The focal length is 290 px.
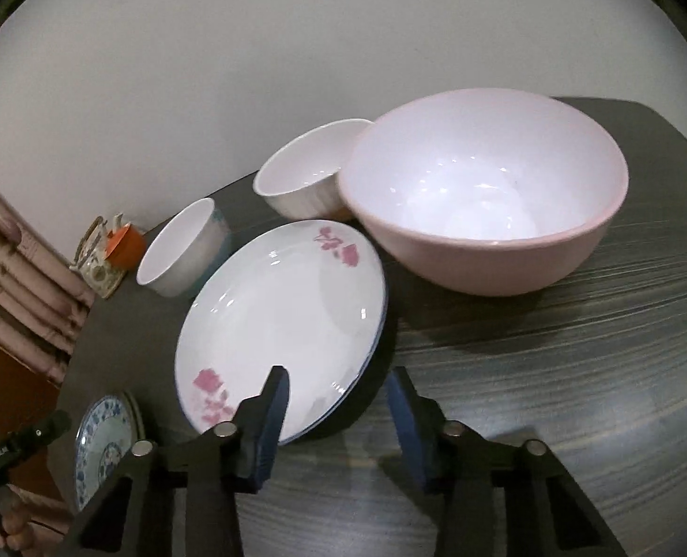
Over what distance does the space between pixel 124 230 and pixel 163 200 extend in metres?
0.103

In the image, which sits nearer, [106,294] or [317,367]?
[317,367]

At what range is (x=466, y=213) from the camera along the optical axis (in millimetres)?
172

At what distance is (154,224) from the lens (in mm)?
503

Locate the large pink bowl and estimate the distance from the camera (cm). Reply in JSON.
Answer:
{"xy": [479, 262], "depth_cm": 8.5}

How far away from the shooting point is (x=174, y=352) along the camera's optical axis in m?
0.238

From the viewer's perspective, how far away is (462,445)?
6.4cm

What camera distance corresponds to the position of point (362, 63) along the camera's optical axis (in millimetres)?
275

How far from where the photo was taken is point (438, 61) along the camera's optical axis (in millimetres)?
259

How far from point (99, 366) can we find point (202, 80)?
44.3 centimetres

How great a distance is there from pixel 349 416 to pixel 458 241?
0.365 ft

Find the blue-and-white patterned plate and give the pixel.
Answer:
[100, 445]

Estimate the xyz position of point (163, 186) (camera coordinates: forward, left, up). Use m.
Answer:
(0.432, 0.325, 0.173)

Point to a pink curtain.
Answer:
(19, 282)

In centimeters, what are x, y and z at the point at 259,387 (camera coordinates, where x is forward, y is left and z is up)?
(16.9, 5.4, -6.9)

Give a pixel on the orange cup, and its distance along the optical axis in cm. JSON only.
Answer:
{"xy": [126, 248], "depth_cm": 38.3}

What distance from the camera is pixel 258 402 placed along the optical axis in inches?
3.35

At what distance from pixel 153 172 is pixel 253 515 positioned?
524mm

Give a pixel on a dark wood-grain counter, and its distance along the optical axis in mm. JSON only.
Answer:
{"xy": [573, 379], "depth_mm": 106}

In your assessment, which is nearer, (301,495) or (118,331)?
(301,495)

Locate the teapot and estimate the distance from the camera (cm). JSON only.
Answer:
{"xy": [96, 262], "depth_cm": 38.9}

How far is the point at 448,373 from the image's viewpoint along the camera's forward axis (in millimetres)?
138
